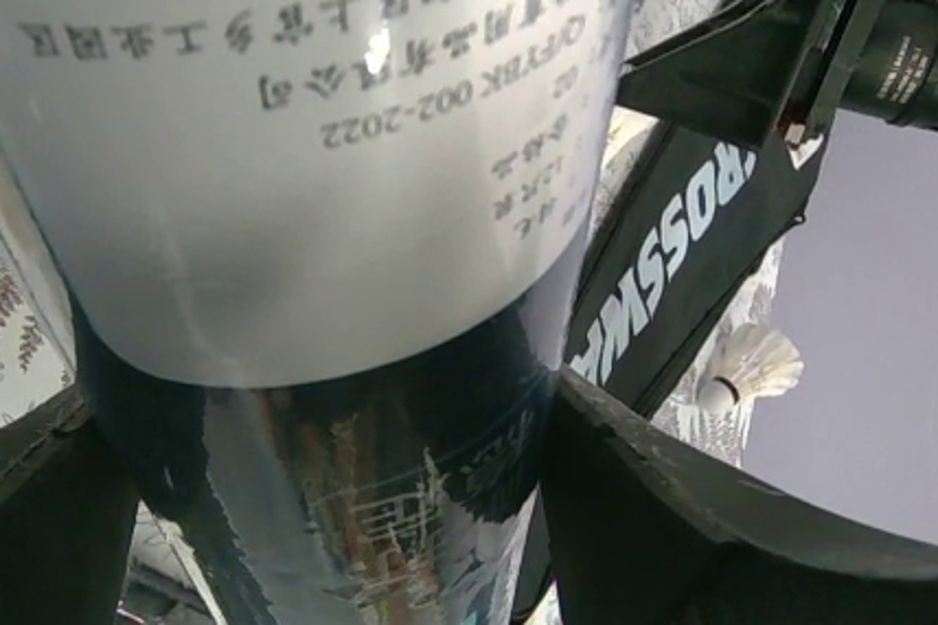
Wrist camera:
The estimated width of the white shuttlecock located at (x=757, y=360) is 5.8 cm.
